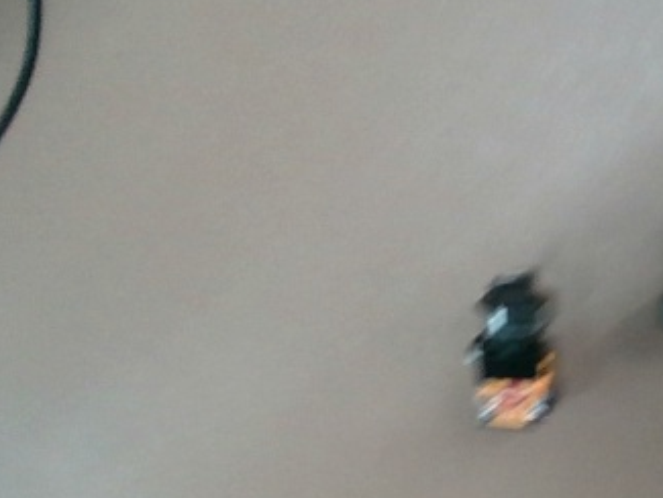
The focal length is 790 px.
the spot at [219, 303] depth from viewpoint (cm): 48.2
the spot at [62, 266] z distance from camera (cm): 52.5
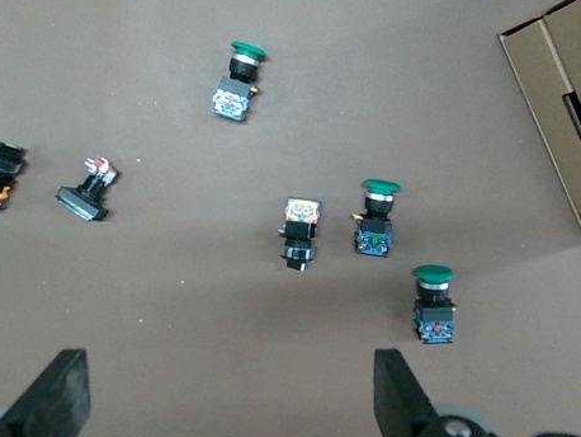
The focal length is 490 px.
the spot at [320, 287] depth from viewpoint (cm): 55.3
the spot at [157, 285] z distance from camera (cm): 55.4
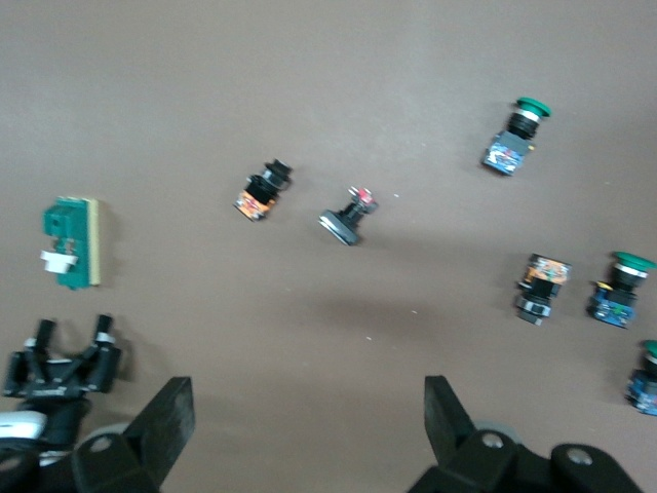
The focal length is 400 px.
the spot at [603, 42] depth from viewpoint (cm): 41.1
the spot at [220, 275] z distance from camera (cm): 52.8
